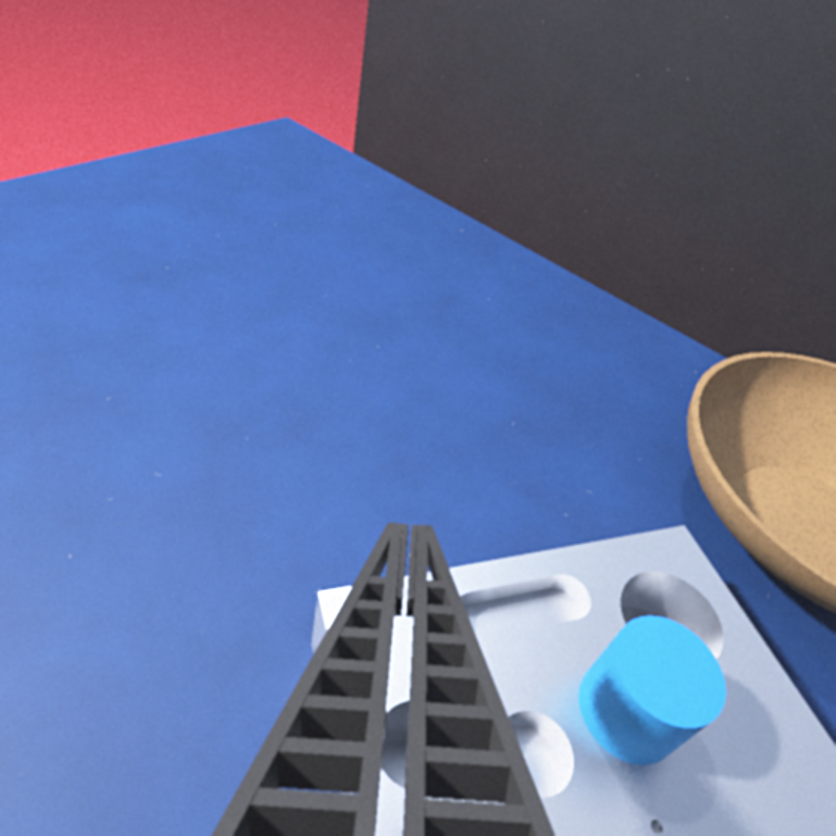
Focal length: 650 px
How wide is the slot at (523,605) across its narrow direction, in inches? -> 1
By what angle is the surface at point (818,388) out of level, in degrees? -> 60
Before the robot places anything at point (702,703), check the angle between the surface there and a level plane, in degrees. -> 0
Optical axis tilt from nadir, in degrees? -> 46
